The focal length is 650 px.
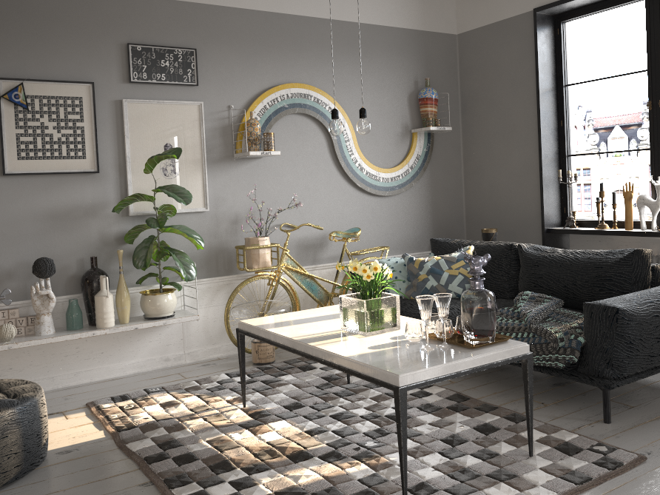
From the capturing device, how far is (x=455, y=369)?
8.51 feet

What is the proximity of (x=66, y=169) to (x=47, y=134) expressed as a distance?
0.83 feet

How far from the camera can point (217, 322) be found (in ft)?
16.3

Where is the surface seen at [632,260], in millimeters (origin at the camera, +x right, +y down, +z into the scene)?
(1713, 76, 3674)

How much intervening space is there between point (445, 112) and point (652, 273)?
2.82 m

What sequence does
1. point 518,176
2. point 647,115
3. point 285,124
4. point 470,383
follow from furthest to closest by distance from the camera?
point 647,115 → point 518,176 → point 285,124 → point 470,383

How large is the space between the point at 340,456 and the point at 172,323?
191cm

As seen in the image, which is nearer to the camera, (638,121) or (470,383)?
(470,383)

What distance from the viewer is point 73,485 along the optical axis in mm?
2889

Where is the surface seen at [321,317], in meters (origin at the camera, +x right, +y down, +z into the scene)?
(-0.05, 0.38, 3.63)

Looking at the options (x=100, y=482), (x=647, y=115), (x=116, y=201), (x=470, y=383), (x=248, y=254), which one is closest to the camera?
(x=100, y=482)

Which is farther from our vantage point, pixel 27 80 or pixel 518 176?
pixel 518 176

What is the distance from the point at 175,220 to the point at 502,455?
9.36 feet

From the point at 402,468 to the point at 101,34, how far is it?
3481 mm

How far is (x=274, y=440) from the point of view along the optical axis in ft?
10.5

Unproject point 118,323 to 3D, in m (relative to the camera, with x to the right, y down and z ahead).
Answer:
(-1.39, 0.50, 4.40)

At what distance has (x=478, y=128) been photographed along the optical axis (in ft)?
19.6

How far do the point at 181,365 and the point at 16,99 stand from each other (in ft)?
6.86

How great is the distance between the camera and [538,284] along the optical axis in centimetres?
409

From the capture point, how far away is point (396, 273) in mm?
4808

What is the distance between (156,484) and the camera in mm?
2820

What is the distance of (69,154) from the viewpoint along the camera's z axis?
4.32 m

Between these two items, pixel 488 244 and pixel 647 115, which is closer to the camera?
pixel 488 244
